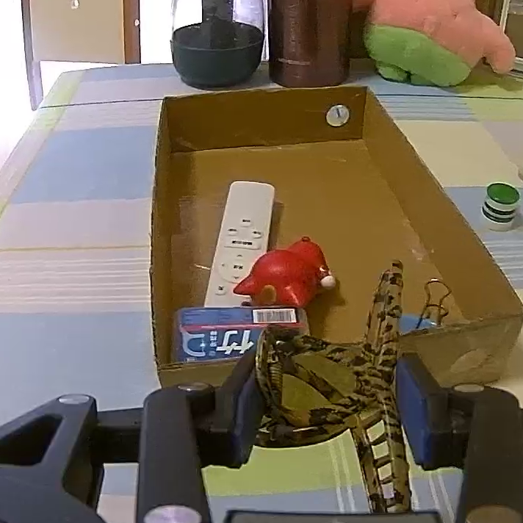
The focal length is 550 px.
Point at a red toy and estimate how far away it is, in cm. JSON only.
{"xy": [287, 273], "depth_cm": 36.1}
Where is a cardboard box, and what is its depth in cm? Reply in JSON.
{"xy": [477, 247], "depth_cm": 36.4}
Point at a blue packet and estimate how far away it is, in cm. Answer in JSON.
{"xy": [223, 343], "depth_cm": 31.8}
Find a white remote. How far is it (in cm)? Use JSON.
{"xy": [239, 237], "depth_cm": 42.5}
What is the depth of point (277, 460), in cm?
29.5
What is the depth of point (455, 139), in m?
0.61
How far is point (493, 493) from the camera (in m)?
0.07
